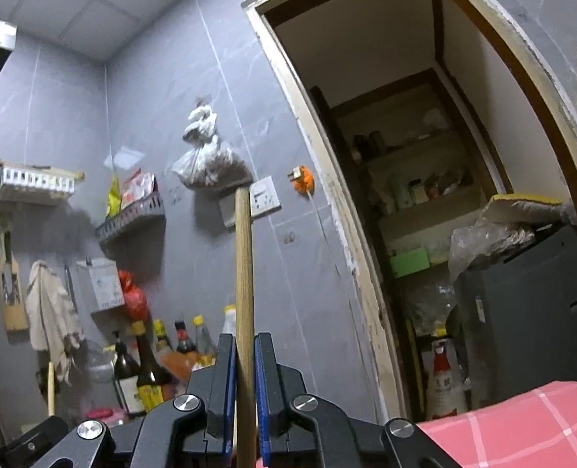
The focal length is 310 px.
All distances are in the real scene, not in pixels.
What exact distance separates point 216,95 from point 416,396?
1611mm

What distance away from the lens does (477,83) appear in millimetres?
1287

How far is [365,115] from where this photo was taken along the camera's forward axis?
2.041 metres

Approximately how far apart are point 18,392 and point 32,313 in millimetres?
220

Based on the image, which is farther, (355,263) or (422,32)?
(422,32)

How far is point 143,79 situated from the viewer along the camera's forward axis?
41.86 inches

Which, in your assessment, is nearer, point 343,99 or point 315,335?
point 315,335

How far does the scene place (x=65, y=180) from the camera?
74.7cm

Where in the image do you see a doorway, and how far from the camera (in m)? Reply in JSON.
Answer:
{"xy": [419, 203], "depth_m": 1.854}

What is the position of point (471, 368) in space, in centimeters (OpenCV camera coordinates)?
(93.3, 62.0, 123.6)

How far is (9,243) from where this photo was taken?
1.982ft

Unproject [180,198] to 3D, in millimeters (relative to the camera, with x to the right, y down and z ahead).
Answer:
(-331, -116, 923)

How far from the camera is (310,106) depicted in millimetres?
813

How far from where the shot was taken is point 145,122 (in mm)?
1025

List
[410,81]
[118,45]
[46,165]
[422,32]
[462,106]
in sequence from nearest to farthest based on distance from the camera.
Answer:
1. [46,165]
2. [118,45]
3. [422,32]
4. [462,106]
5. [410,81]

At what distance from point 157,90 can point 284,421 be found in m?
1.221

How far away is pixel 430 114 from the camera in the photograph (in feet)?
6.066

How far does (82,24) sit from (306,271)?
4.672 ft
